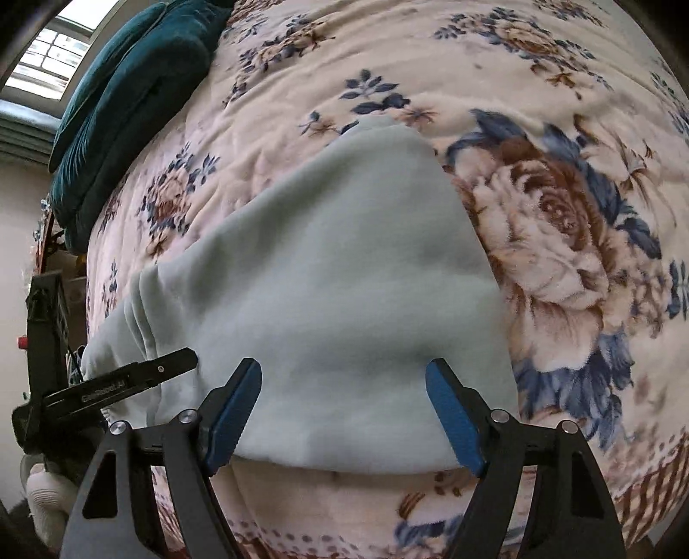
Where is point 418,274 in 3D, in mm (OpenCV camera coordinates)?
(41, -9, 137)

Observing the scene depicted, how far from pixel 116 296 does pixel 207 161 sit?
1.065ft

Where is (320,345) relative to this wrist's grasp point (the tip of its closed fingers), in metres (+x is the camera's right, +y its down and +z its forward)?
(-0.014, -0.006, 0.020)

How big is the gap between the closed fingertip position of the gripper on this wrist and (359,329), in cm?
2.1

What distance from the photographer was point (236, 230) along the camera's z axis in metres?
0.179

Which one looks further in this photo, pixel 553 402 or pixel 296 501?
pixel 296 501

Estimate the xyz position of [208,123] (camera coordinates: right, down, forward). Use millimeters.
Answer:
(-219, -274, 326)

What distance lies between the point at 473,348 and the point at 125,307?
31.4 centimetres

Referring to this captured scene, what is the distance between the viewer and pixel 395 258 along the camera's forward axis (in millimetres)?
142

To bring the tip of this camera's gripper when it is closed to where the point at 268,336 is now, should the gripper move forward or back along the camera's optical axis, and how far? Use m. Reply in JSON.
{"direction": "forward", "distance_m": 0.036}

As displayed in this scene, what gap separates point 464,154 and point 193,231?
1.002 ft

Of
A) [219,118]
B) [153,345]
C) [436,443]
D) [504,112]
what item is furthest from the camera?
[219,118]

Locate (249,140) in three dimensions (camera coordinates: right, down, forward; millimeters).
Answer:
(-114, -186, 273)

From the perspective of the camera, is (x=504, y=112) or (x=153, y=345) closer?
(x=504, y=112)

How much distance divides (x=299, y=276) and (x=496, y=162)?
175 millimetres

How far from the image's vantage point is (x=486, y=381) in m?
0.118

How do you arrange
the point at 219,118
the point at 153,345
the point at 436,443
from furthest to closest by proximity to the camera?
the point at 219,118
the point at 153,345
the point at 436,443

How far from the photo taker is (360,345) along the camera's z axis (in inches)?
5.59

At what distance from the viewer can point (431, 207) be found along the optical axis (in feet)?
0.450

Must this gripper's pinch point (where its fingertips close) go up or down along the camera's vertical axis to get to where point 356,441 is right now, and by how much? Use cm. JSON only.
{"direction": "down", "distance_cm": 5.1}

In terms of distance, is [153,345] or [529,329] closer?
[529,329]

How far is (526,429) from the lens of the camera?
61mm

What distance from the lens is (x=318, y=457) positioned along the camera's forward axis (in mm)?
140

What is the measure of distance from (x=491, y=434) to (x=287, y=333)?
124 millimetres

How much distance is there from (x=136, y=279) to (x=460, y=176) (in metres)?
0.307

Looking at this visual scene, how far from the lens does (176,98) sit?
37.2 centimetres

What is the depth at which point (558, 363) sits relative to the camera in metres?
0.134
